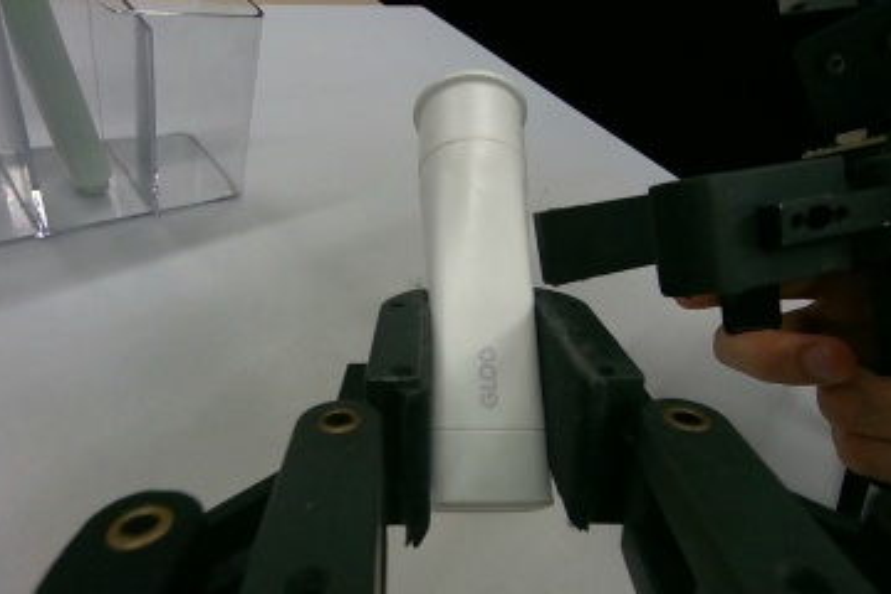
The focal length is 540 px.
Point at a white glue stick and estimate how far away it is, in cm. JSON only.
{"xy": [469, 110], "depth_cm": 10.3}
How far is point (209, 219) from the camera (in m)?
0.242
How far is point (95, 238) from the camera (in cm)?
21.3
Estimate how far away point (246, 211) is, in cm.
25.3
